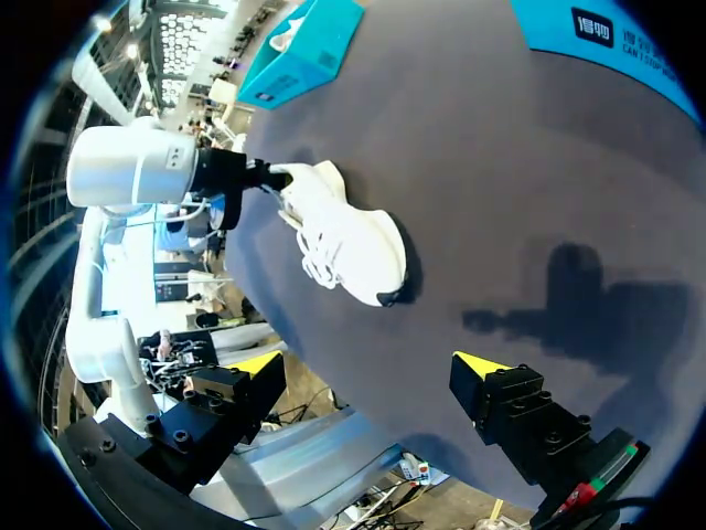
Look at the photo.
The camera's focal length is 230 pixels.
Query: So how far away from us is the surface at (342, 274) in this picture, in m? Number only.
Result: 0.279
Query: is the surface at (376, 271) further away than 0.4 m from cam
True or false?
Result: False
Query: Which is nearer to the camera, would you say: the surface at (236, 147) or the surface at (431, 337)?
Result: surface at (431, 337)
